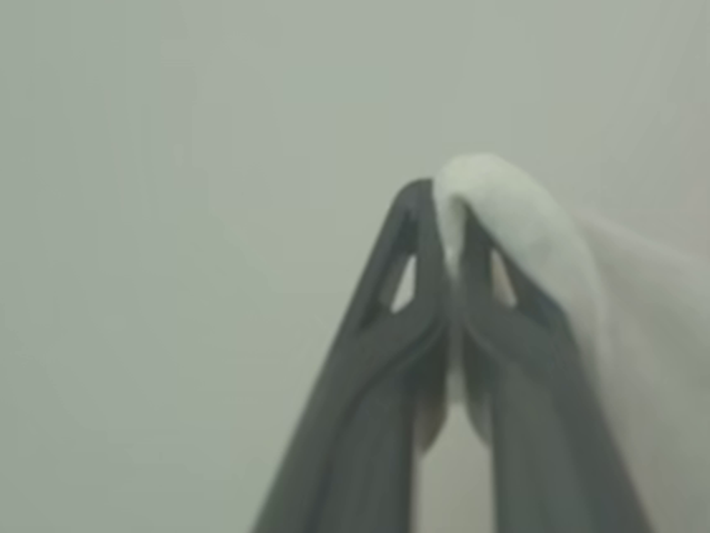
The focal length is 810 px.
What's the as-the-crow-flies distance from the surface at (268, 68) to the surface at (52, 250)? around 119 mm
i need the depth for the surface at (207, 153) around 361 mm
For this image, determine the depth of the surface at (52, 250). around 368 mm
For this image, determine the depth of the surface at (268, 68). around 350 mm
